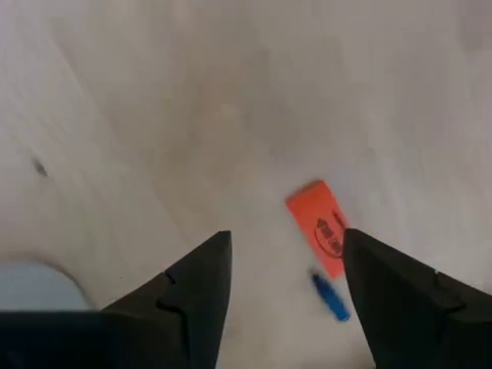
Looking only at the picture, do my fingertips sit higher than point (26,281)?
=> Yes.
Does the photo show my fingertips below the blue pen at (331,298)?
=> No.
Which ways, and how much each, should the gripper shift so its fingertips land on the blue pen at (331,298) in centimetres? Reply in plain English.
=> The hand-frame displacement from the fingertips to the blue pen at (331,298) is 3.1 cm to the right, 6.4 cm down and 4.9 cm forward.
